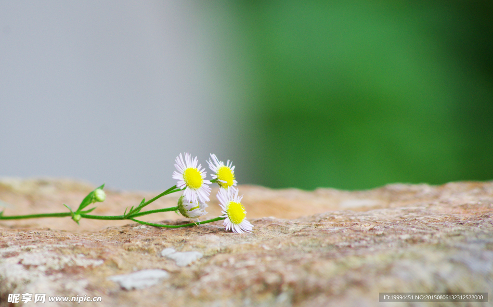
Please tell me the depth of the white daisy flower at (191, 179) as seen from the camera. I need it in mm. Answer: 155 millimetres
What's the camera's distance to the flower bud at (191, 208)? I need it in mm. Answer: 156 millimetres
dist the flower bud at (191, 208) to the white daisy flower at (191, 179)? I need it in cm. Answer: 0.9 centimetres
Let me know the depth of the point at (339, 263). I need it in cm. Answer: 11.6 centimetres
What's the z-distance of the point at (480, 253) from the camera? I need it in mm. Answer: 115 millimetres
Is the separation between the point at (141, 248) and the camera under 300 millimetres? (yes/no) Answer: Yes
